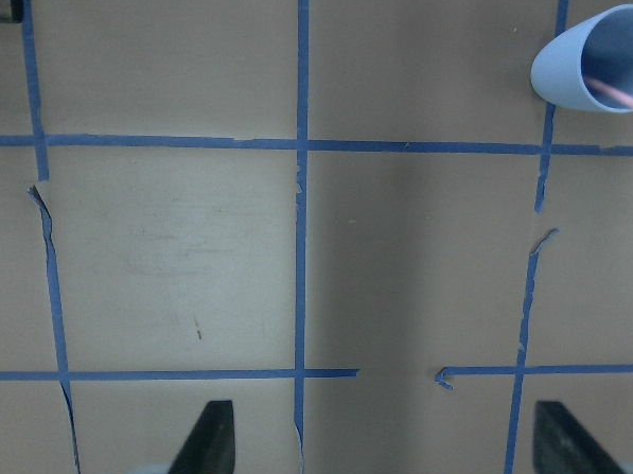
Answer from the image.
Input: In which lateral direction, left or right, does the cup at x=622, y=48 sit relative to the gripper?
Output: Right.
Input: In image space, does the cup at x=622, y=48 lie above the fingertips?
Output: Yes.
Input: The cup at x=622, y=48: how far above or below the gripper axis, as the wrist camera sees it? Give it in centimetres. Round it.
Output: Up 19 centimetres.
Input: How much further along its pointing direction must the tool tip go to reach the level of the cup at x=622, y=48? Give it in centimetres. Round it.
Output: Approx. 28 centimetres.
